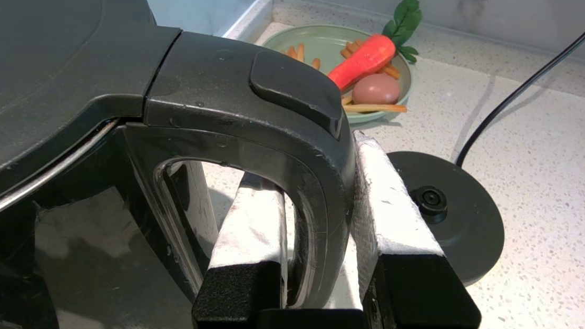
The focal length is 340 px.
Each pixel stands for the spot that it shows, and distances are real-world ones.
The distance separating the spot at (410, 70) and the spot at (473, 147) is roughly 4.8 in.
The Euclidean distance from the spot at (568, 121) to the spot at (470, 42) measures 6.2 in.
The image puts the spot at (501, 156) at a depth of 15.2 in.
